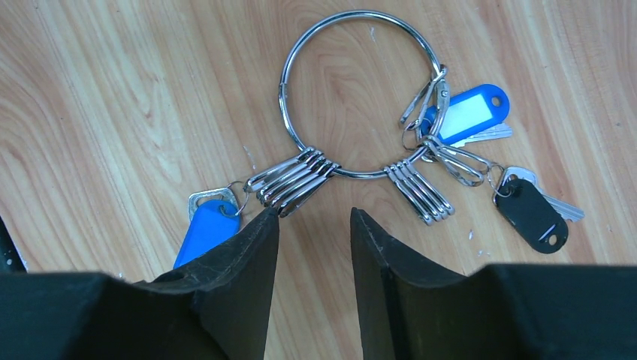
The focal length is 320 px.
[request] When the black key at (538, 223) is dragged toward the photo's centre, which side of it trails, left or right?
[reply] right
[request] Sorting the image centre and the thin silver key at (572, 213) by x ascending, which comes first, the object or the centre?
[reply] the centre
[request] Want the blue tag at (478, 106) farther from the image centre? Push it from which side, right or left?
[reply] left
[request] Would the left arm have the shorter reach to the thin silver key at (572, 213), if arms stood at the photo's left and right edges?
[reply] no
[request] After mirroring the image left-to-right, which would appear higher, the thin silver key at (572, 213) or the blue tag at (478, 106)?
[reply] the blue tag
